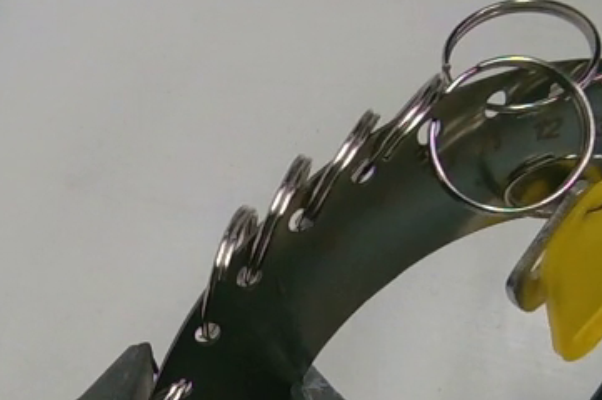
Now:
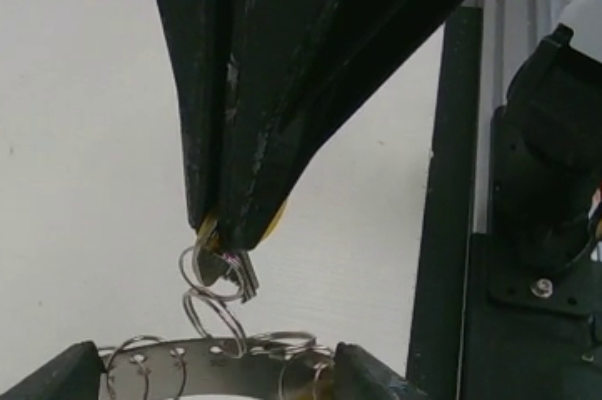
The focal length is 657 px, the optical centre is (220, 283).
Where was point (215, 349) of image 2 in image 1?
moved
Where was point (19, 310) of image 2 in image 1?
[297, 139]
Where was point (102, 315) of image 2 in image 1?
hidden
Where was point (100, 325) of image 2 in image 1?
hidden
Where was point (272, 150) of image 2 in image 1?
moved
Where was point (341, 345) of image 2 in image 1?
moved
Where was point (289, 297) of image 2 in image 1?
hidden
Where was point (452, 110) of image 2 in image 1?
out of view
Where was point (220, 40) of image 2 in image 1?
moved
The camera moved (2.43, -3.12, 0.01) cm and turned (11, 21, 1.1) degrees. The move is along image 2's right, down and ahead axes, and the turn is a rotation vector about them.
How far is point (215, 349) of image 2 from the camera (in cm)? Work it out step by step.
Same point in image 1: it moved, so can't triangulate
Depth by eye ≈ 16.5 cm
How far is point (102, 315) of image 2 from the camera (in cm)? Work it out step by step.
Same point in image 1: hidden, so can't triangulate
Depth by eye ≈ 46.6 cm
